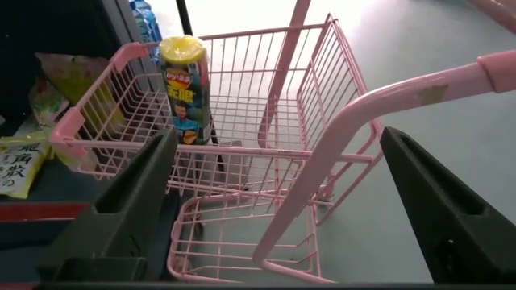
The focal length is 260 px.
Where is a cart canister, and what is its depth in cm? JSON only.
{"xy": [183, 55], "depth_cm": 38.2}
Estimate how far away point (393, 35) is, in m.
2.113
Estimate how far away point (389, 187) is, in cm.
114.4
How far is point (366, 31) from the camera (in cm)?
218.2
